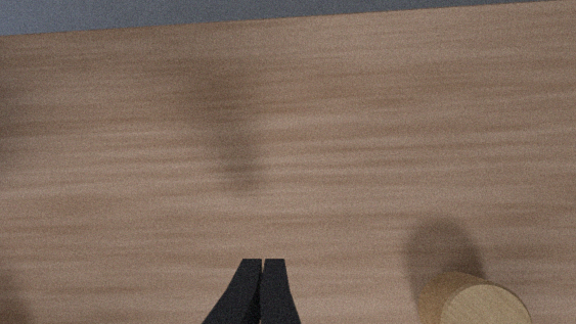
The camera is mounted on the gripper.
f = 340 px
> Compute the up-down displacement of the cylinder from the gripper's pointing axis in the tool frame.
2.2 cm down
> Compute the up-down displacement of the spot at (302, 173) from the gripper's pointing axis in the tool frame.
3.0 cm up
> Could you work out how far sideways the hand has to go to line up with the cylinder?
8.7 cm right
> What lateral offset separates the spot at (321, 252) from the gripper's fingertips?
2.7 cm right
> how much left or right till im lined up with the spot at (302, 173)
1.6 cm right
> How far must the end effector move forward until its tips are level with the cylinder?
1.3 cm
